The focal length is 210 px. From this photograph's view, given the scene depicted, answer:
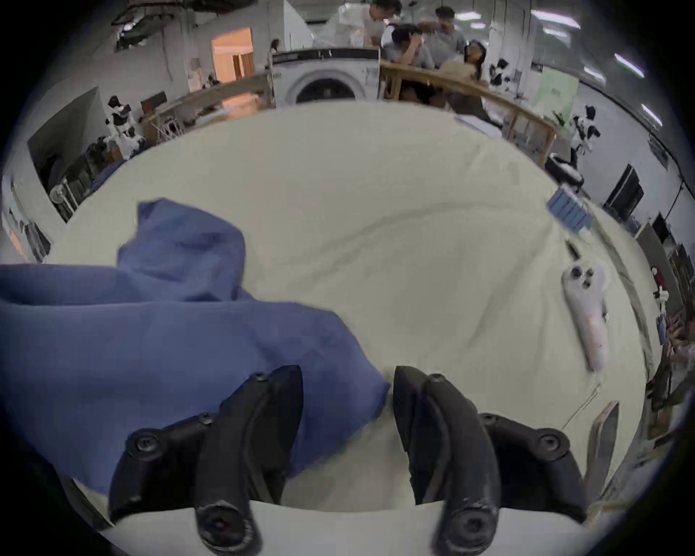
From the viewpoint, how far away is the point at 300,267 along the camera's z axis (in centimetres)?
15.4

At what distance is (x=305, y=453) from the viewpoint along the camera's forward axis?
0.260 feet

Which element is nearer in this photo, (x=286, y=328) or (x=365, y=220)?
(x=286, y=328)

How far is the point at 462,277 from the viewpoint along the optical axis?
0.151 meters

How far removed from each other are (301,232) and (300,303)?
69mm

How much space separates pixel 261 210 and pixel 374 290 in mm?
141

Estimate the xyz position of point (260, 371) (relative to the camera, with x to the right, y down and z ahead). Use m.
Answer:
(-0.048, 0.052, 0.100)

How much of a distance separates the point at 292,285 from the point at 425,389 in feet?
0.361

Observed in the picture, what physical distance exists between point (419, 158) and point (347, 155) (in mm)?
110

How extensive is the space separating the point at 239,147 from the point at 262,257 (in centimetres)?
30.3

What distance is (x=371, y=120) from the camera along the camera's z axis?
38.2 centimetres

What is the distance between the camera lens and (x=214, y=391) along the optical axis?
3.53 inches

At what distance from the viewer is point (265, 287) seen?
0.474 ft

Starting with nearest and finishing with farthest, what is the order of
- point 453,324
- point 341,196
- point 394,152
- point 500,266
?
point 453,324, point 500,266, point 341,196, point 394,152

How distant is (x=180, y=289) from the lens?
11.7 centimetres

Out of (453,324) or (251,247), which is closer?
(453,324)

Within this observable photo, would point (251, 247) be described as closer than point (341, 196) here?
Yes

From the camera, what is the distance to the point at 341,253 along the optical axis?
0.161m

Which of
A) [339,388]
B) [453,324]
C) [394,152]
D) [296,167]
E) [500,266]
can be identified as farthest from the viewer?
[394,152]

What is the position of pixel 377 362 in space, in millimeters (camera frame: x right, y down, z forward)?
(18, 51, 117)

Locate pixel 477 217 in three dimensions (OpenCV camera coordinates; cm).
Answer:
(14.7, -6.9, 19.5)

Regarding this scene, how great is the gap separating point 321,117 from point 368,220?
1.350 ft

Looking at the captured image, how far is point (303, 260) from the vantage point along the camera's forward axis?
158 mm
